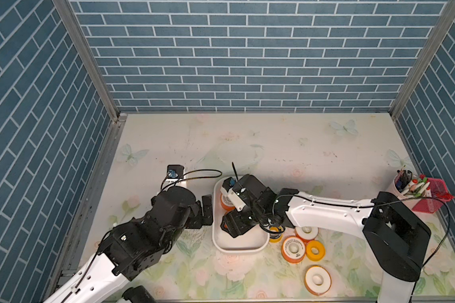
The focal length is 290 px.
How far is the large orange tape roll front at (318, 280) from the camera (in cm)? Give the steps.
Real span ~ 7.6 cm
Opposite edges: (311, 293), (324, 267)
Span in pixels = sqrt((324 - 311)**2 + (293 - 267)**2) = 29 px
Depth = focal length * real span / span in pixels = 290 * 7.6 / 29 = 76.0 cm
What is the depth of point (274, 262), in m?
0.856
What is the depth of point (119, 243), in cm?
49.3
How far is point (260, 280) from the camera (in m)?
0.822
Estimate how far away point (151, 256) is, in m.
0.504
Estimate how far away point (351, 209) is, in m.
0.534
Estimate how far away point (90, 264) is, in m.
0.469
